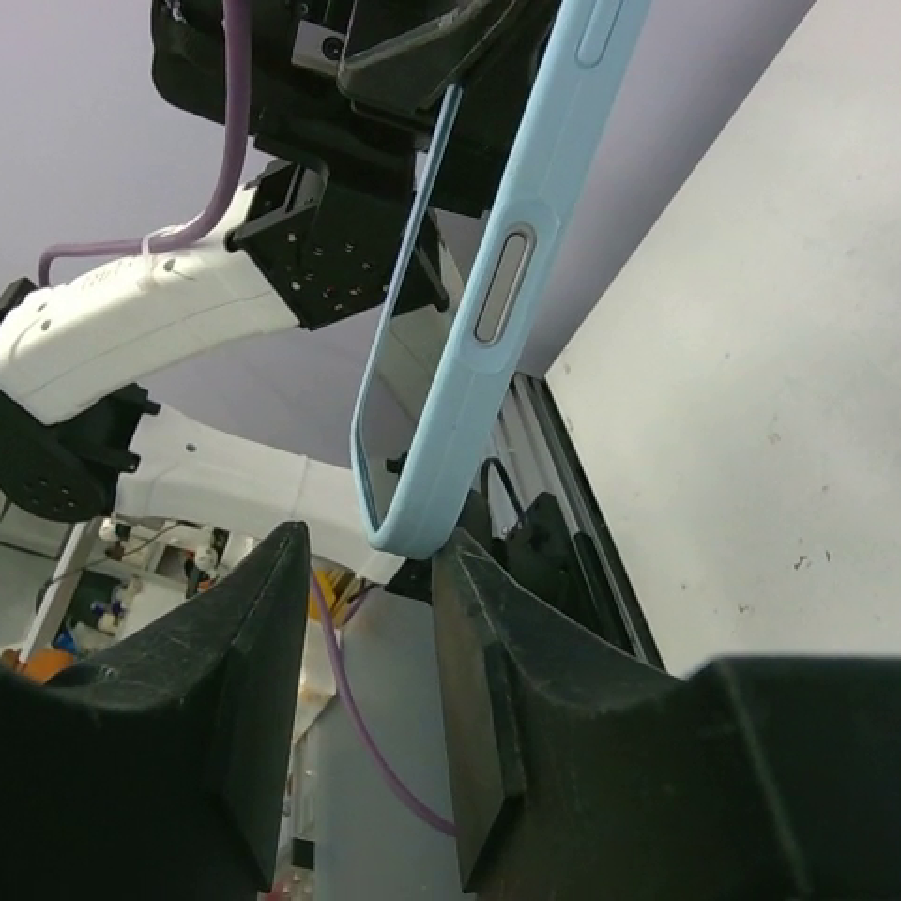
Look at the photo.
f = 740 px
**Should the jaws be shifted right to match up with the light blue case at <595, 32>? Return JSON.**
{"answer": true}

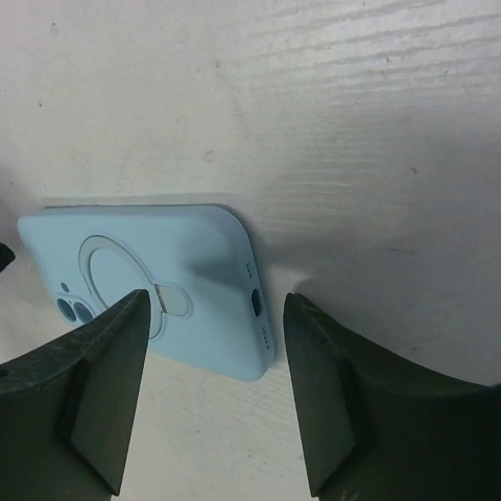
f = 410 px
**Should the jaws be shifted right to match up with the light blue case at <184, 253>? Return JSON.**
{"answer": false}

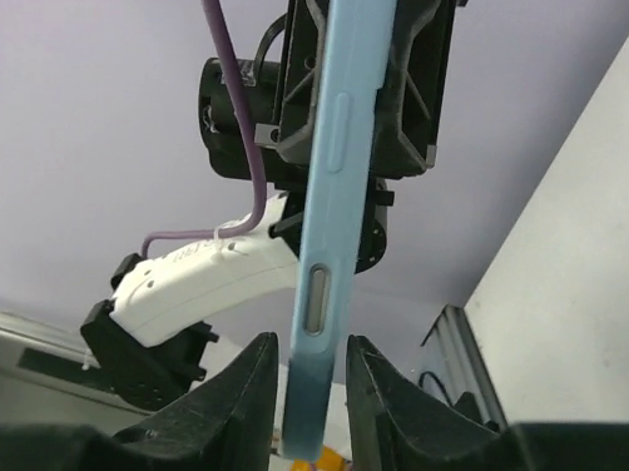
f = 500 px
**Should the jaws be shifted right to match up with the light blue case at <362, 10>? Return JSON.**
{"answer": true}

